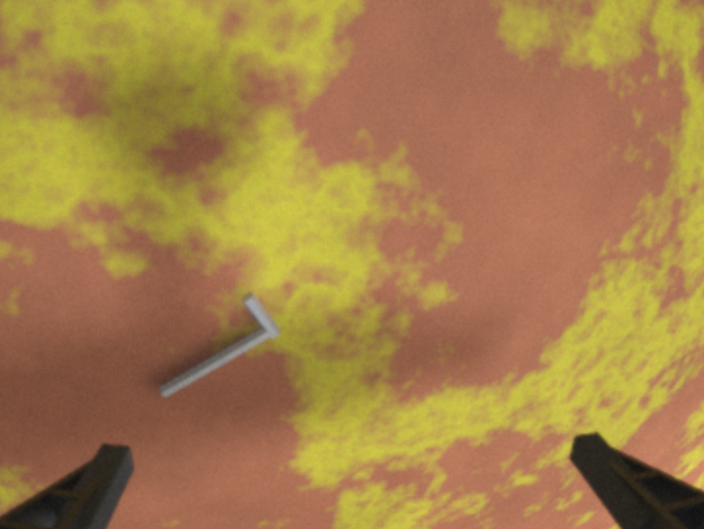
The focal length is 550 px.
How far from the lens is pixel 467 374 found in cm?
20.7

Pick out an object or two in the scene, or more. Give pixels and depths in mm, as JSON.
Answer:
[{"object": "hex key", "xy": [230, 351], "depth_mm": 161}]

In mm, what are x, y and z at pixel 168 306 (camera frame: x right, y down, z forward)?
(-53, 12, 150)

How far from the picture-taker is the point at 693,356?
275mm

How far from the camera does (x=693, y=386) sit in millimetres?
294

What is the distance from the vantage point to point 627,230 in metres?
0.199

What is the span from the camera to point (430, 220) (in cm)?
16.5

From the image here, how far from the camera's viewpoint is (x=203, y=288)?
0.151 meters

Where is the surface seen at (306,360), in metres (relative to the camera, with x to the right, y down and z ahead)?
(-0.015, 0.032, 0.176)

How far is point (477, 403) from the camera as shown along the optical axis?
0.218m

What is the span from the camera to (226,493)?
19.8cm
